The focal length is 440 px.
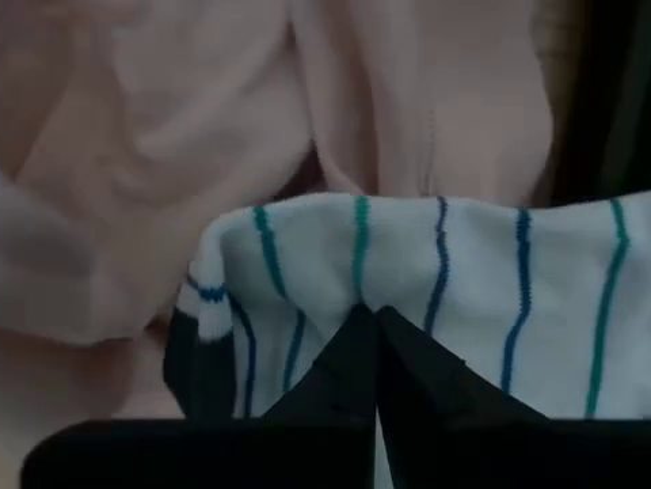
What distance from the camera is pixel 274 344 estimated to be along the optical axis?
0.374 feet

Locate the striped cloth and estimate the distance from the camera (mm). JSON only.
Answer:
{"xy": [362, 279], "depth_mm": 106}

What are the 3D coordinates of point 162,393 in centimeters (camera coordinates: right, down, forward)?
(-4.7, 4.3, 12.6)

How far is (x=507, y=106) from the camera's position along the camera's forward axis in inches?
4.57

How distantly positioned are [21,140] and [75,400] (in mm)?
75

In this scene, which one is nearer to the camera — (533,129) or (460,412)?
(460,412)

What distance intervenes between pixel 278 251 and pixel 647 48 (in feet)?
0.33

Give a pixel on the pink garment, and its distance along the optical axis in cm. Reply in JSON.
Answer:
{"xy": [166, 177], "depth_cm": 11.3}

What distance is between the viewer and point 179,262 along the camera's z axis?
11.5 centimetres

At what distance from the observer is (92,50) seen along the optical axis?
0.364 ft

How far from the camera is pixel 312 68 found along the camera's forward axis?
11.0cm

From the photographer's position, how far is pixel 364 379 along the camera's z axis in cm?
6.7

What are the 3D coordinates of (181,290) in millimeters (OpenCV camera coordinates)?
(-35, 11, 108)

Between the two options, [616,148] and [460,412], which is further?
[616,148]

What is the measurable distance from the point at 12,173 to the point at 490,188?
4.97 inches

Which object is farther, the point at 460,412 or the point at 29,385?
the point at 29,385

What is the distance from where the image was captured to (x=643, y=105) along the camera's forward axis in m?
0.10

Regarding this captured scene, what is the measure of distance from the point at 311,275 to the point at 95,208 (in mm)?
60

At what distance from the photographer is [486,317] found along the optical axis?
11.0cm
